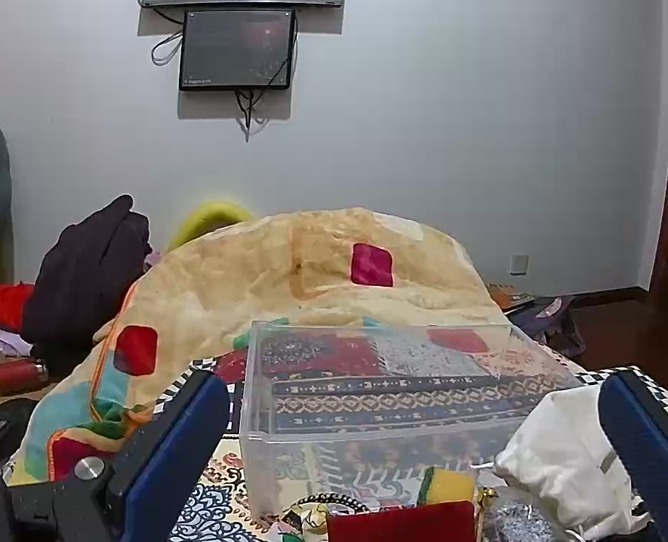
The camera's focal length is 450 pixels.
> The spot at pixel (89, 158) or the spot at pixel (293, 284), farther from camera?
The spot at pixel (89, 158).
> Let me know the depth of the spot at pixel (596, 199). (in metres)
1.88 m.
> What distance is there between the spot at pixel (597, 14) and the spot at pixel (276, 245), in metres?
1.89 m.
> Determine whether the spot at pixel (276, 245) or the spot at pixel (597, 14) is closer to the camera.
The spot at pixel (276, 245).
